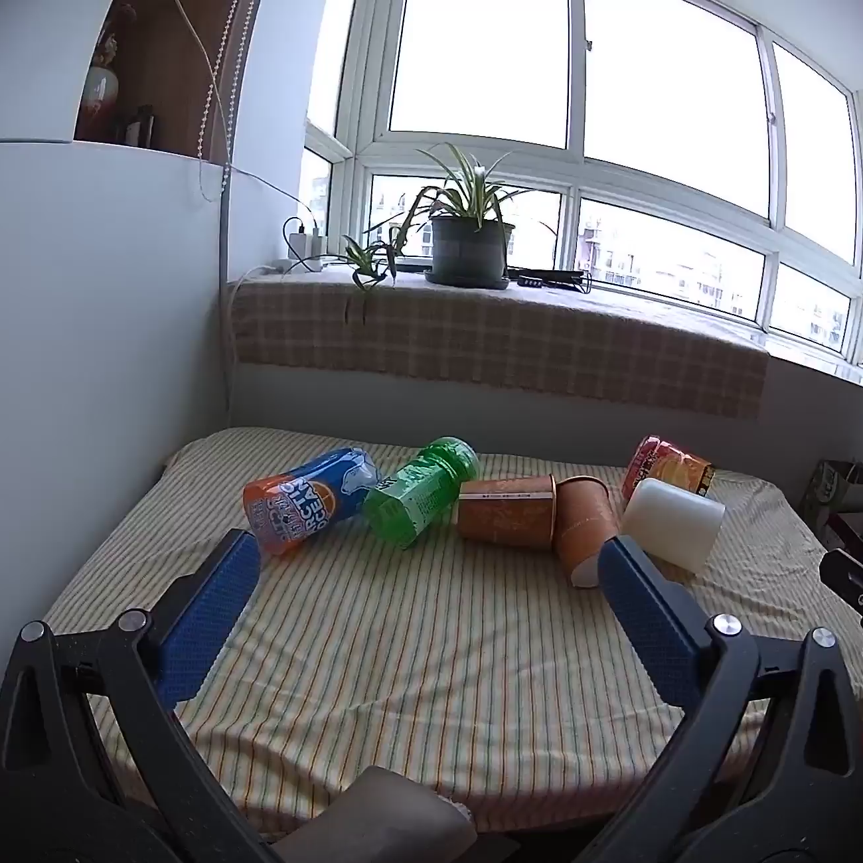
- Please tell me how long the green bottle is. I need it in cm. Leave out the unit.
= 12.4
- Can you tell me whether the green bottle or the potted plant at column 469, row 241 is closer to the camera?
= green bottle
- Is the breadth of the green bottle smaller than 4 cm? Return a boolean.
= False
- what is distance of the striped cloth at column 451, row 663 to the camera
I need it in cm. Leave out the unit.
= 24.4
